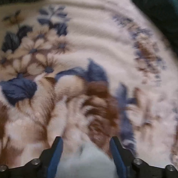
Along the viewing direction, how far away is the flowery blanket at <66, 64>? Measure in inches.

6.0

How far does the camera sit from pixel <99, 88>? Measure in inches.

6.7

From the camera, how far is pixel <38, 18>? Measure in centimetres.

14.4

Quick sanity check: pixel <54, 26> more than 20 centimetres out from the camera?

nope

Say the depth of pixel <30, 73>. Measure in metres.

0.127

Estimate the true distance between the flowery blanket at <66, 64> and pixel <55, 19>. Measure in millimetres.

85

